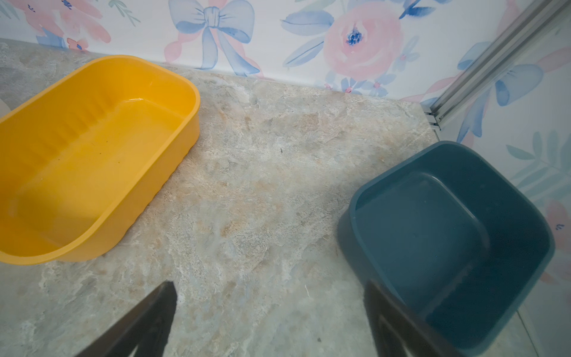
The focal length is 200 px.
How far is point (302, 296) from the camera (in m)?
0.230
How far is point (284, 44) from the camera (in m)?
0.374
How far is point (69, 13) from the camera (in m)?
0.342
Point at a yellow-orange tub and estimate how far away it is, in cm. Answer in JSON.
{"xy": [96, 142], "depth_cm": 27.9}
